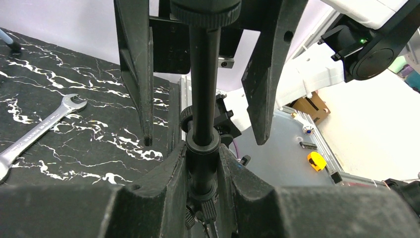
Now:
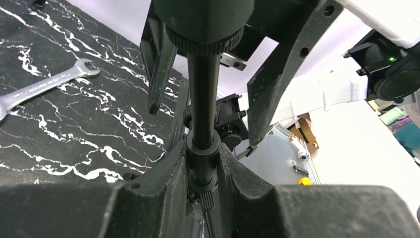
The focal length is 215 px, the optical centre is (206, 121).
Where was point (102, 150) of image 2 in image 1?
[104, 178]
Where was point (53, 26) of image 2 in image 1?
[33, 70]
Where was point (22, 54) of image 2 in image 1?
[11, 106]
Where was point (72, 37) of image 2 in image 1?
[54, 76]
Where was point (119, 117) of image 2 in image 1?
[114, 141]
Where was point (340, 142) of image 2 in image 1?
[351, 102]
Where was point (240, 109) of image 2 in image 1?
[227, 109]
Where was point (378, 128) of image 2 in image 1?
[387, 78]
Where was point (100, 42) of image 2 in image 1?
[82, 72]
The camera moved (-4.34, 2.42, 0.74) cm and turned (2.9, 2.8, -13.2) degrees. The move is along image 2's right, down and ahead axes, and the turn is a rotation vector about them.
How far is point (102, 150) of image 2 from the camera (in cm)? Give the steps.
Match in image 1: (104, 178)
Lens distortion: small
Corrected for the turn = (104, 178) rotated by (-2.9, -2.8, 13.2) degrees = (77, 164)
Parallax in x = 77 - 102 = -25 px
Pixels from centre = 77 - 206 = -129 px
Depth = (focal length * move right - pixels from centre * move ahead) / parallax = (215 * (-4.34) - (-129) * 0.74) / (-25) = (-933.1 - (-95.46)) / (-25) = -837.64 / (-25) = 33.5 cm
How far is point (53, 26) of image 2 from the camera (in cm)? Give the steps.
Match in image 1: (33, 70)
Lens distortion: small
Corrected for the turn = (33, 70) rotated by (-2.9, -2.8, 13.2) degrees = (34, 39)
Parallax in x = 34 - 53 = -19 px
Pixels from centre = 34 - 206 = -172 px
Depth = (focal length * move right - pixels from centre * move ahead) / parallax = (215 * (-4.34) - (-172) * 0.74) / (-19) = (-933.1 - (-127.28)) / (-19) = -805.82 / (-19) = 42.4 cm
